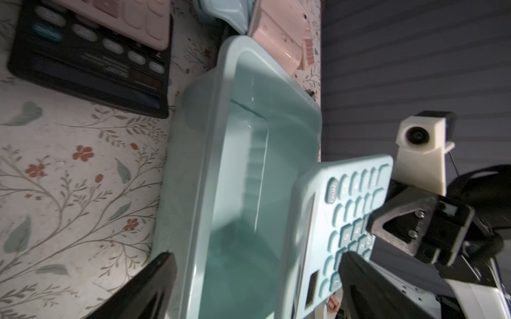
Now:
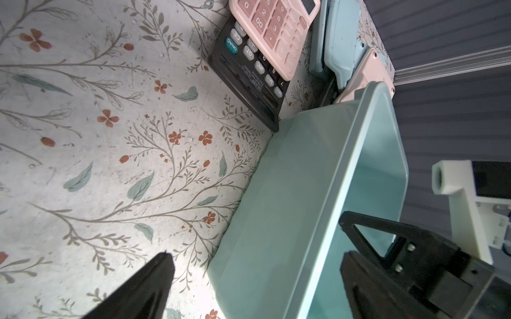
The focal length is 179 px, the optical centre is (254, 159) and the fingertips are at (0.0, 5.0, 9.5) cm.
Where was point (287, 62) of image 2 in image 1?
[149, 28]
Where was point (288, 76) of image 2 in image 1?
[158, 44]
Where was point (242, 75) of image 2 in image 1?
[87, 67]
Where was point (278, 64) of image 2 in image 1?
[136, 34]
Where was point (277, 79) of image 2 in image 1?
[149, 52]
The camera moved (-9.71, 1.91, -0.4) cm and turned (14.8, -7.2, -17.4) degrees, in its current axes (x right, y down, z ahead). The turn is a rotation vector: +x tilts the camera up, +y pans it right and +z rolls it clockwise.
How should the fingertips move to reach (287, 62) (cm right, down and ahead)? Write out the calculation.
Same point in image 1: (149, 28)
Lens distortion: small
Corrected for the turn = (149, 28) rotated by (-14.8, 7.2, 17.4) degrees = (218, 76)
Shift in x = 218 − 287 = -69 px
Pixels from centre = 218 − 254 = -36 px
Depth = (focal length × move right − pixels from centre × move ahead) ÷ shift = (179 × (-9.71) − (-36) × (-0.4)) ÷ (-69) = (-1738.09 − 14.4) ÷ (-69) = -1752.49 ÷ (-69) = 25.4 cm
Right of the camera ≈ 4.6 cm
Down from the camera ≈ -12.8 cm
Offset = (right, down, depth) − fingertips = (4.6, -12.8, 25.4) − (0.0, 5.0, 9.5) = (4.6, -17.8, 15.9) cm
Between the fingers? no
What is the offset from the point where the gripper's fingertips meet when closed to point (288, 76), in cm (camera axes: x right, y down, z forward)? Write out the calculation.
Same point in image 1: (158, 44)
Lens distortion: small
Corrected for the turn = (158, 44) rotated by (-14.8, 7.2, 17.4) degrees = (220, 88)
Shift in x = 220 − 288 = -68 px
Pixels from centre = 220 − 254 = -34 px
Depth = (focal length × move right − pixels from centre × move ahead) ÷ shift = (179 × (-9.71) − (-34) × (-0.4)) ÷ (-68) = (-1738.09 − 13.6) ÷ (-68) = -1751.69 ÷ (-68) = 25.8 cm
Right of the camera ≈ 4.8 cm
Down from the camera ≈ -11.2 cm
Offset = (right, down, depth) − fingertips = (4.8, -11.2, 25.8) − (0.0, 5.0, 9.5) = (4.8, -16.2, 16.3) cm
Between the fingers? no
